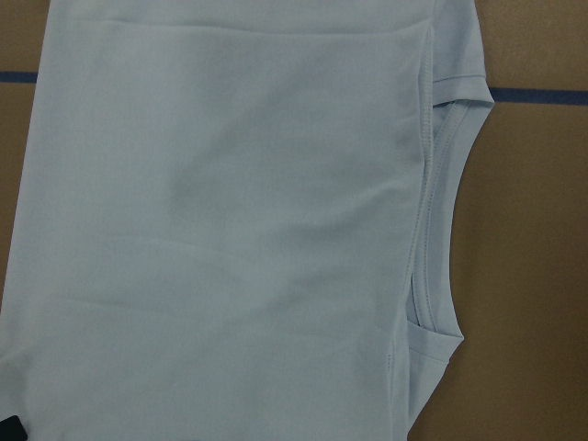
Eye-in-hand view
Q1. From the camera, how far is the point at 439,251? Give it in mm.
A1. Close to 293 millimeters.

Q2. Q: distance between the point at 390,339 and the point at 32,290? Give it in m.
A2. About 0.295 meters apart.

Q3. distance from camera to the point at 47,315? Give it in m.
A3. The point at 47,315 sits about 0.353 meters away.

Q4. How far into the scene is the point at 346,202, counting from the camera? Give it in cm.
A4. 30.7 centimeters, roughly.

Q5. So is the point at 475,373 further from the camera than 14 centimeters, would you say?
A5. Yep.

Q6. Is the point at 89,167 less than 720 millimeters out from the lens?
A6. Yep.

